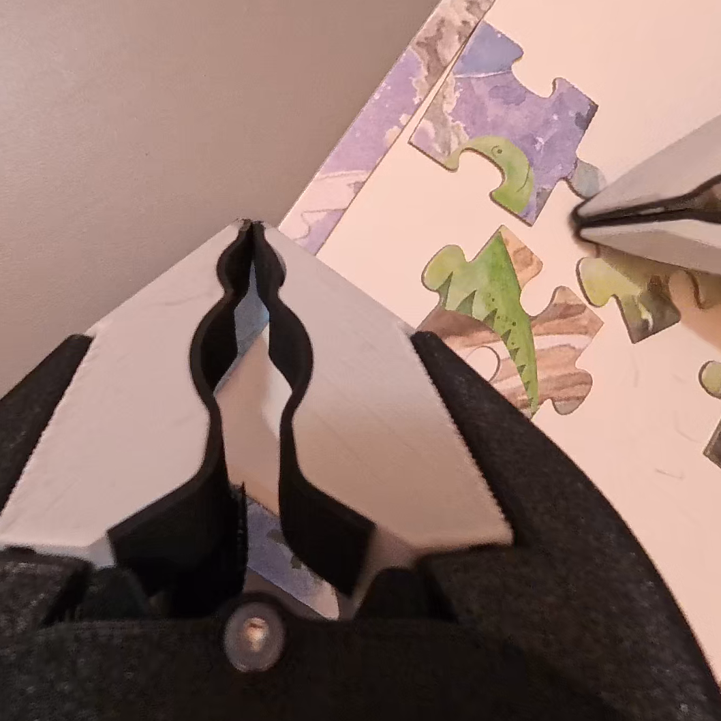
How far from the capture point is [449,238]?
0.168 metres

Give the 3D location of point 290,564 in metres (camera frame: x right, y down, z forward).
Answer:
(-0.022, 0.056, 0.163)

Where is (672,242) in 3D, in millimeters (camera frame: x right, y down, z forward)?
(81, -34, 162)

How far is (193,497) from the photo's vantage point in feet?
0.226

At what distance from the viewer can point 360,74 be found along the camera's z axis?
0.502 ft

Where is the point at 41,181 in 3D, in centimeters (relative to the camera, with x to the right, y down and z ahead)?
(-8.4, -4.7, 12.7)

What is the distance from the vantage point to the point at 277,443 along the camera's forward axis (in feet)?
0.515

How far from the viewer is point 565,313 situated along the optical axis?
0.183 metres

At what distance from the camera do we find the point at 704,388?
0.203 meters

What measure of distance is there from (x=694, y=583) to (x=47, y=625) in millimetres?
207

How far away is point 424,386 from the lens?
0.089 meters

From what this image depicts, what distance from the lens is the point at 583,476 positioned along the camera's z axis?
81 millimetres

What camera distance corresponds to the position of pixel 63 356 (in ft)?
0.274
